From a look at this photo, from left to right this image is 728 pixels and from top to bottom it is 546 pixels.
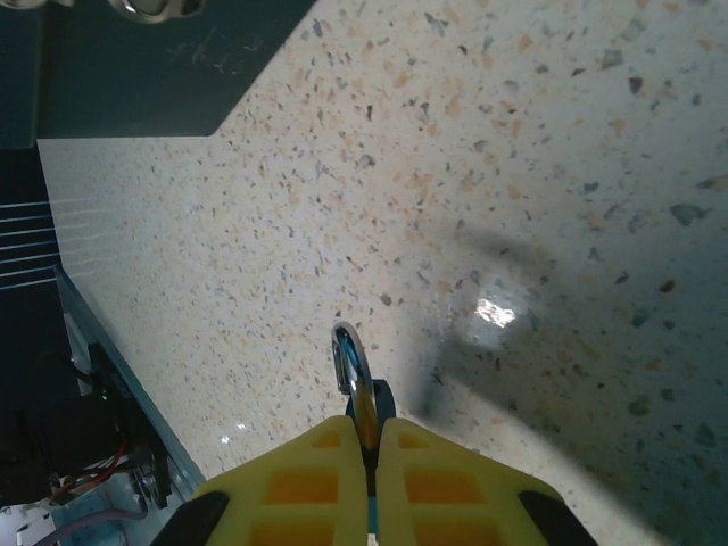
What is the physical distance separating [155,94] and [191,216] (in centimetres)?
8.4

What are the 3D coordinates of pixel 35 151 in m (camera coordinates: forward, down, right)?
(0.569, -0.163, -0.426)

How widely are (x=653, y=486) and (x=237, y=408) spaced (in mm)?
182

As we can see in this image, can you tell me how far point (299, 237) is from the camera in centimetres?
14.5

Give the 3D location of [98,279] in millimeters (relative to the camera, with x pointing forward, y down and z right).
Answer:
(410, 2, -248)

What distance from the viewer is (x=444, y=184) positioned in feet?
0.322

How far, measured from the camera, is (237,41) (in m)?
0.120

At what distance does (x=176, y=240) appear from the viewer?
0.756 ft

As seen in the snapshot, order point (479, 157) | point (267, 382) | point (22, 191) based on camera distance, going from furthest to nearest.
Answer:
1. point (22, 191)
2. point (267, 382)
3. point (479, 157)

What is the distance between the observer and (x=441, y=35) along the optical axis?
0.297 ft

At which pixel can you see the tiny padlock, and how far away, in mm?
[357, 370], 91 mm

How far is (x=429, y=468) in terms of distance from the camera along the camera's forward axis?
7.1cm

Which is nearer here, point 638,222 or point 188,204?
point 638,222

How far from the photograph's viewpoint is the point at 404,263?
0.112 m

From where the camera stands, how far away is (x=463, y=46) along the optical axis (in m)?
0.087

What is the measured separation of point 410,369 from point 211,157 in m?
0.121

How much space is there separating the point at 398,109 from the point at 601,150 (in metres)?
0.047
